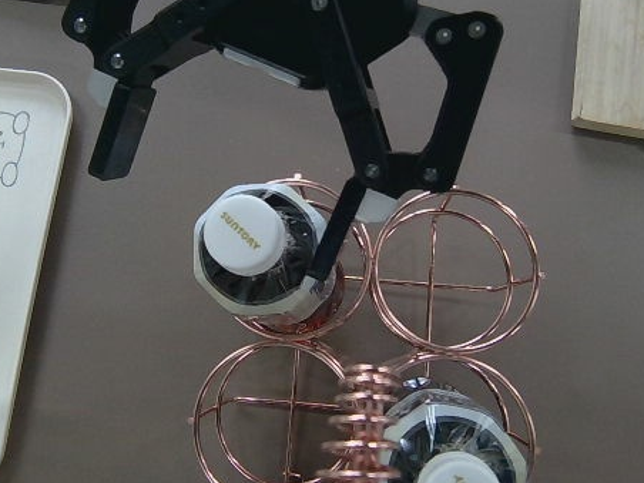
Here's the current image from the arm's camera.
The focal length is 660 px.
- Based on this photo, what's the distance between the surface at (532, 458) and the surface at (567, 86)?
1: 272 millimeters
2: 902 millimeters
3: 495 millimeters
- 1: 272 millimeters
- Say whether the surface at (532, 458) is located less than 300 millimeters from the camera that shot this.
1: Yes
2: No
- 2: No
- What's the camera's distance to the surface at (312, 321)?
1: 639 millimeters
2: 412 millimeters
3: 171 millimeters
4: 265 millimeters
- 2: 412 millimeters
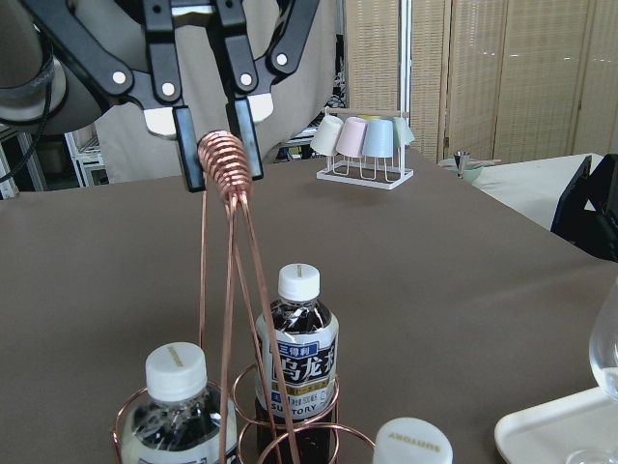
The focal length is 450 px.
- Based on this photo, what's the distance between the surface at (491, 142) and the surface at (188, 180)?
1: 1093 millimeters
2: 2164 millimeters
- 2: 2164 millimeters
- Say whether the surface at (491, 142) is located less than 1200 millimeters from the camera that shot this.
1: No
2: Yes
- 1: No
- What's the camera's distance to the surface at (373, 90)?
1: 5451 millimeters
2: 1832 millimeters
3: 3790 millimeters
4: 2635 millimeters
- 2: 1832 millimeters
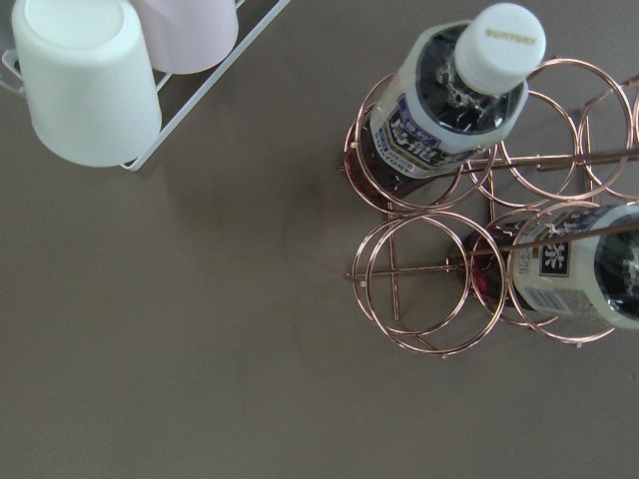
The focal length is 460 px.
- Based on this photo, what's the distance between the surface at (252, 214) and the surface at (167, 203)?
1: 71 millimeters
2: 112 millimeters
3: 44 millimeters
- 1: 71 millimeters
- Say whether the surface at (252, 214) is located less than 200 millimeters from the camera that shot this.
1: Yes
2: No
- 2: No
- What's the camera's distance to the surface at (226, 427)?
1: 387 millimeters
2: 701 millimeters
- 1: 387 millimeters
